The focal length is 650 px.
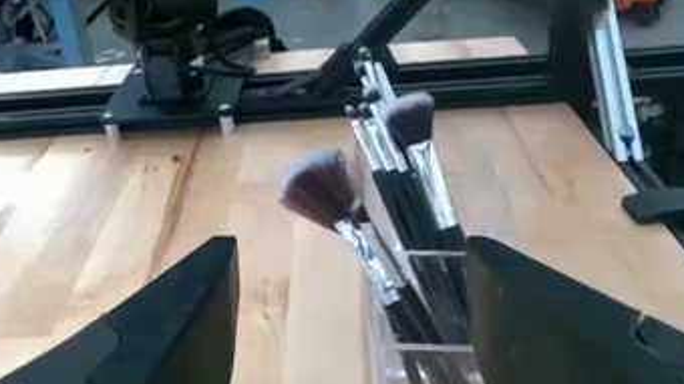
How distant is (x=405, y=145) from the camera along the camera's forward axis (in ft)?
1.094

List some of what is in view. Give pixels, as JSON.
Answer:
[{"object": "clear plastic container", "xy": [437, 380]}]

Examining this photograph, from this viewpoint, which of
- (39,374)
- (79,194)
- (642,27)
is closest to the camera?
(39,374)

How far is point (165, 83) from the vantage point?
0.585m

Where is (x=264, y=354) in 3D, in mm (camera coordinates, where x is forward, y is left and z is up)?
(354, 43, -87)

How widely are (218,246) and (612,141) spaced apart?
0.476 meters

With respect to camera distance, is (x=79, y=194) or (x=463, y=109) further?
(x=463, y=109)

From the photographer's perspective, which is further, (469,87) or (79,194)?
(469,87)

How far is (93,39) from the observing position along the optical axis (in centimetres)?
211.2

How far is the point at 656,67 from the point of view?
1.969ft

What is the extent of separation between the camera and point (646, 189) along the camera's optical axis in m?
0.457

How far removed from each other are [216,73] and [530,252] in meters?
0.344

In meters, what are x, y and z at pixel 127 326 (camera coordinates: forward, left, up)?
(0.071, 0.024, -0.015)

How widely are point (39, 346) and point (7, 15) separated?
7.411 ft

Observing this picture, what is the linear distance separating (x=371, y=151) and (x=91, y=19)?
6.535ft

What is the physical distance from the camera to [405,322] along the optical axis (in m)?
0.276

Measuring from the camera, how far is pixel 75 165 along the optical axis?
21.51 inches

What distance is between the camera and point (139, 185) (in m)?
0.511
